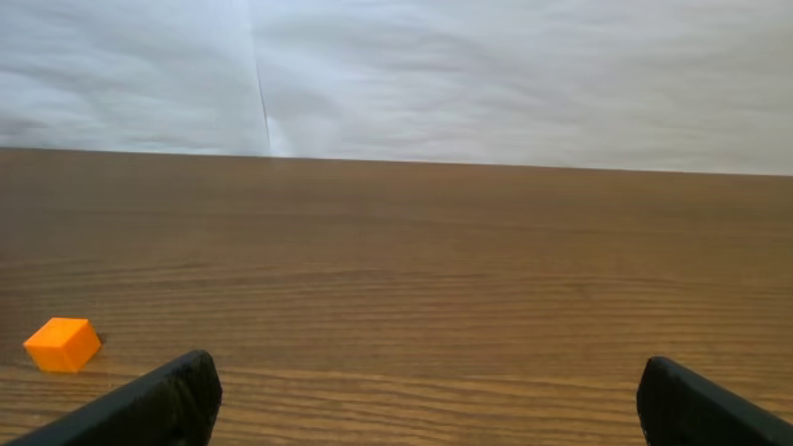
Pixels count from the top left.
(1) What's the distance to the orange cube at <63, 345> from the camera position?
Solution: 11.6 inches.
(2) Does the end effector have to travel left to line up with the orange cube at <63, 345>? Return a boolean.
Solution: True
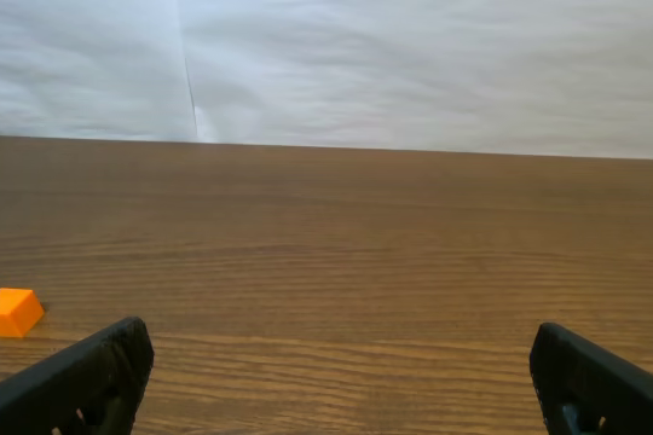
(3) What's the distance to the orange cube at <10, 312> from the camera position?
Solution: 11.6 inches.
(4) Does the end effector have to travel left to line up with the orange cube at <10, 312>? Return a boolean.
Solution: True
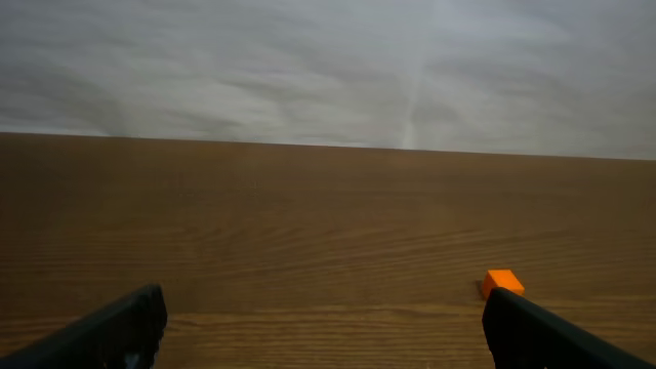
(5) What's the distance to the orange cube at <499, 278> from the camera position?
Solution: 13.2 inches.
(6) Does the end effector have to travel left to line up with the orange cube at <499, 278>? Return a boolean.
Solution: False
